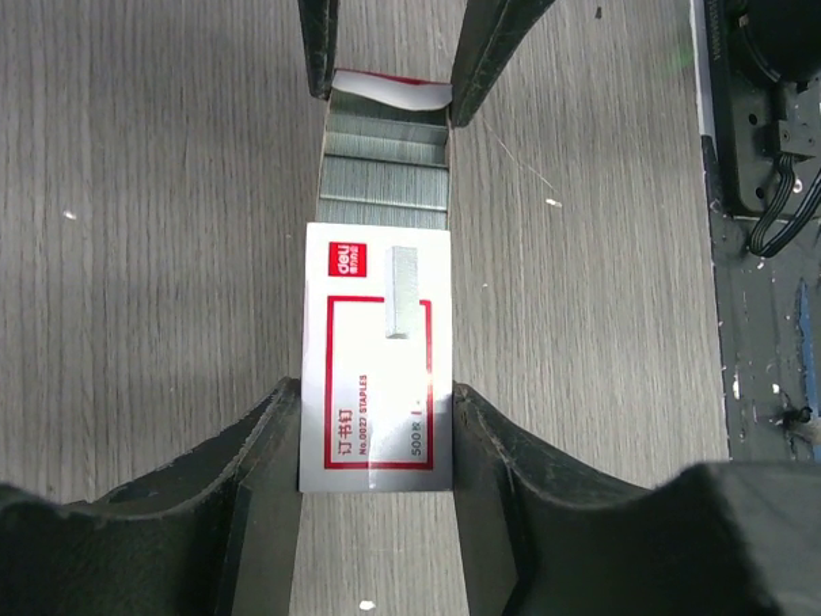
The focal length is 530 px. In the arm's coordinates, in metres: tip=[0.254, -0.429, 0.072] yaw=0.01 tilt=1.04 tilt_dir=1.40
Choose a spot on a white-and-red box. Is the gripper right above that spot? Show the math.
White-and-red box: at (376, 390)
Spot straight below the gripper: (376, 393)
Offset right in the image ~ -0.005 m
Offset up in the image ~ 0.001 m
Image right, in the arm's axes = (cos(yaw), sin(yaw)) = (cos(0.01), sin(0.01)) = (1.000, 0.010)
Image up, in the arm's axes = (-sin(yaw), cos(yaw)) = (-0.010, 1.000)
Move = offset right * image right + offset up * image up = -0.005 * (1.000, 0.010) + 0.001 * (-0.010, 1.000) = (-0.005, 0.001) m
New position = tip + move = (0.254, -0.429) + (-0.005, 0.001) = (0.249, -0.428) m
Length of the move = sqrt((-0.005)**2 + 0.001**2) = 0.005 m
Lined up (within 0.02 m)? 0.005 < 0.02, so yes
